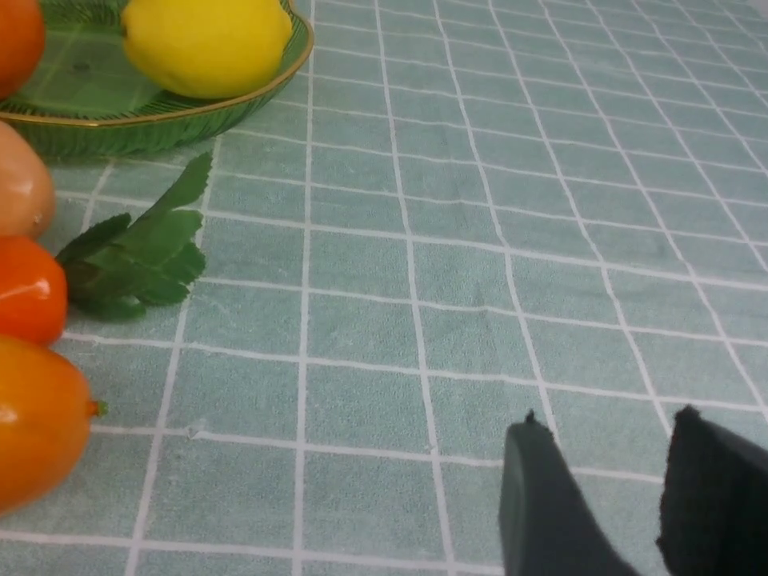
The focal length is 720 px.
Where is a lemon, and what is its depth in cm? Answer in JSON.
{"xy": [204, 45], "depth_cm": 35.9}
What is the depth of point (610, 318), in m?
0.32
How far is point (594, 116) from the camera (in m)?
0.46
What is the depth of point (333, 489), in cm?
23.9
